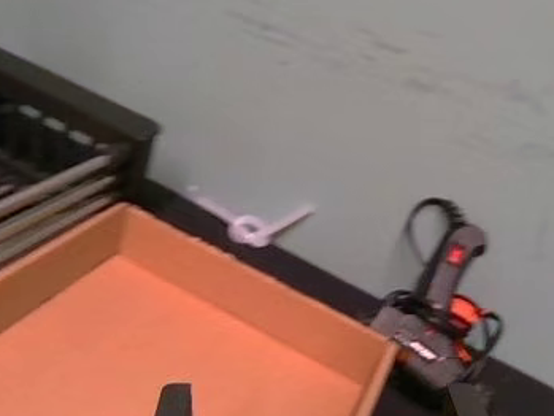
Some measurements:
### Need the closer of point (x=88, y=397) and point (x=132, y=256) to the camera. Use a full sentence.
Of point (x=88, y=397) and point (x=132, y=256), the shallower in depth is point (x=88, y=397).

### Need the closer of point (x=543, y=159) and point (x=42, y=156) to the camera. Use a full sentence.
Of point (x=543, y=159) and point (x=42, y=156), the shallower in depth is point (x=543, y=159).

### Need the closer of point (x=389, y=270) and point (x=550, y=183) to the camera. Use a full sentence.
Of point (x=389, y=270) and point (x=550, y=183), the shallower in depth is point (x=550, y=183).

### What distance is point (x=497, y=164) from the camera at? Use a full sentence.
In camera coordinates, point (x=497, y=164) has a depth of 0.399m.

